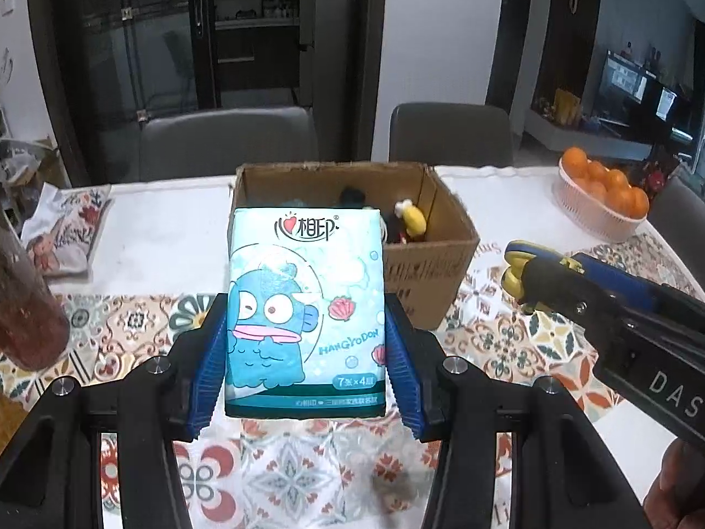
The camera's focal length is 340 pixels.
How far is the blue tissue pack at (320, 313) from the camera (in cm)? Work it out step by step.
Actual size ~ 4.9 cm
Opposite edges: (227, 313), (383, 313)
Size in the image = 383 - 227 = 156 px
Depth = focal length * actual size / size in the image = 340 * 4.9 / 156 = 10.7 cm
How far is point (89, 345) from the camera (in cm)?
34.5
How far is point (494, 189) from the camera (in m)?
0.639
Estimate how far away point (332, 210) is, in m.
0.113
